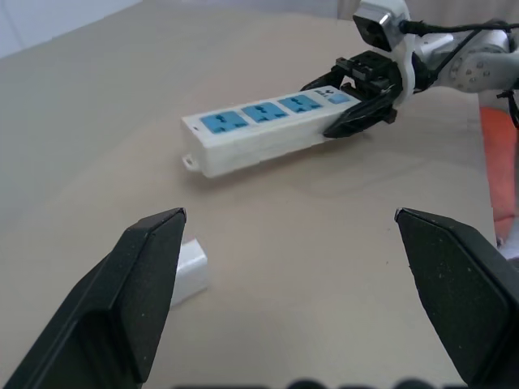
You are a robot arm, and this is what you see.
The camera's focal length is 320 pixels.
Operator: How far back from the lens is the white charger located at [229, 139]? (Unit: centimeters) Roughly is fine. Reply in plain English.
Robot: The white charger located at [229, 139] appears at a camera distance of 27 centimeters.
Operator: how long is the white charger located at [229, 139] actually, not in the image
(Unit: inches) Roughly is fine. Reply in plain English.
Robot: The actual length of the white charger located at [229, 139] is close to 6 inches.
